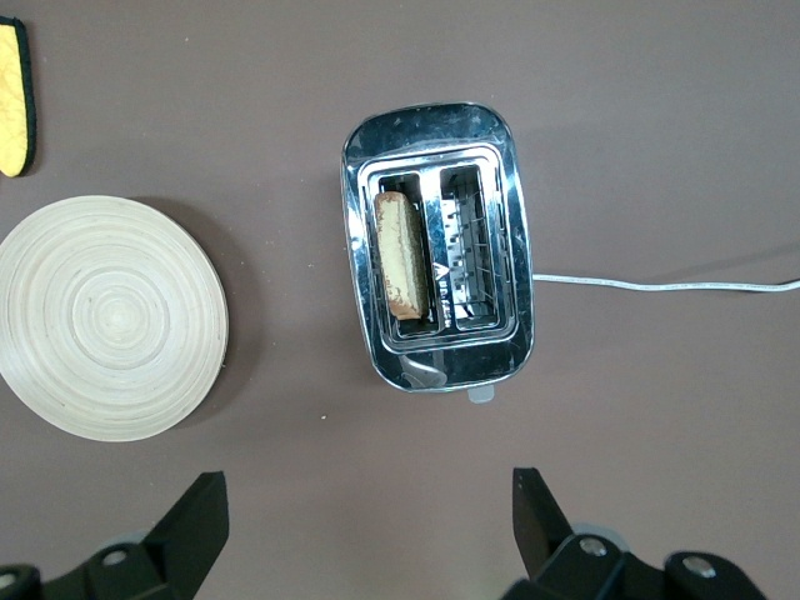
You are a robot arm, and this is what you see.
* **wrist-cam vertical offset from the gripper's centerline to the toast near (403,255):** 7.0 centimetres up
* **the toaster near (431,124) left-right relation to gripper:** right
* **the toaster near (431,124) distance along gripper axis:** 26.1 centimetres
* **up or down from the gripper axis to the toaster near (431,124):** up
